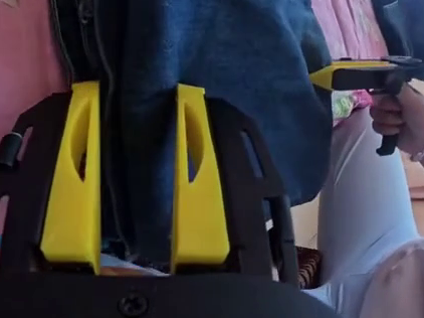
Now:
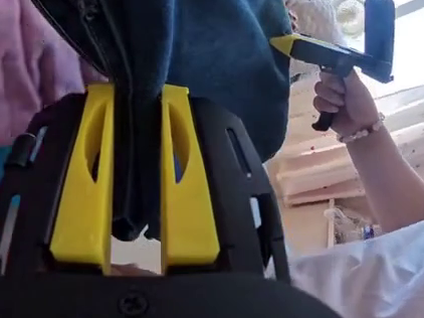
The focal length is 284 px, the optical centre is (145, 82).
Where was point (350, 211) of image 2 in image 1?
out of view
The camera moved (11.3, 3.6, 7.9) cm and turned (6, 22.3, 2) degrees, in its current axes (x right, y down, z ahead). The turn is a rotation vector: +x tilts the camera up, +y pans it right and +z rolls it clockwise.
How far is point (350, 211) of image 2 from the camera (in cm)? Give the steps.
Same point in image 1: out of view, so can't triangulate
Estimated depth ≈ 120.2 cm
